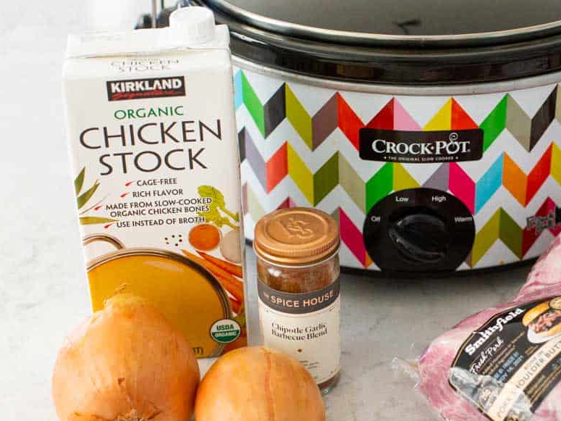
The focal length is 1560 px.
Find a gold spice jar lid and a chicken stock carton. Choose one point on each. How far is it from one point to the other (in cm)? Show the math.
Gold spice jar lid: pixel (296, 236), depth ≈ 87.0 cm
Chicken stock carton: pixel (159, 172), depth ≈ 87.1 cm
Offset across the image ≈ 8.5 cm
Depth offset = 87.1 - 87.0 = 0.1 cm
Total distance = sqrt(offset across the image^2 + depth offset^2) = sqrt(8.5^2 + 0.1^2) = 8.5 cm
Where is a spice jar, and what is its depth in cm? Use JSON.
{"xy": [300, 289], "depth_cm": 87.9}
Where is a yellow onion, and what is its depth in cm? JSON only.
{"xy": [125, 379], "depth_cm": 82.5}
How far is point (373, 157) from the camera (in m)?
0.930
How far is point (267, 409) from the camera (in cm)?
82.2
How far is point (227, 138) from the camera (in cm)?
86.5
